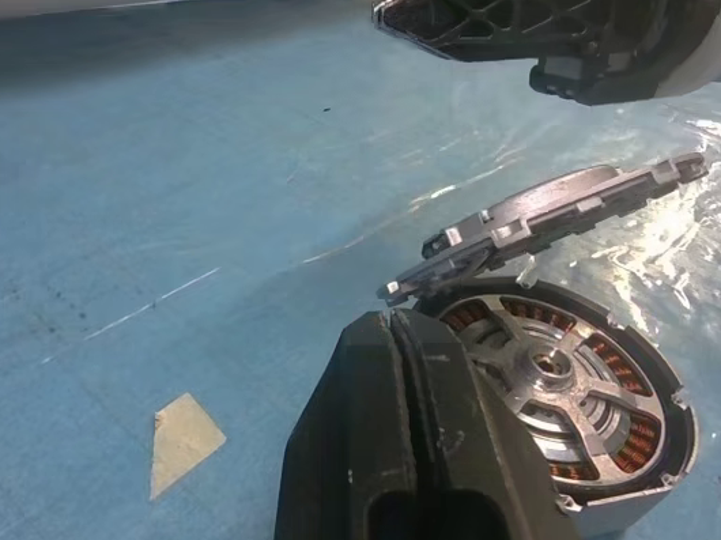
How far is it from the spoked rotor @ (547, 384) over to the lid @ (548, 221)? Answer: 5.5 centimetres
How far is it from the spot at pixel (199, 529) over to the spot at pixel (188, 36)? Answer: 44.5 centimetres
How far is it from the spot at pixel (211, 529) over to the spot at pixel (270, 165)? Answer: 21.6 centimetres
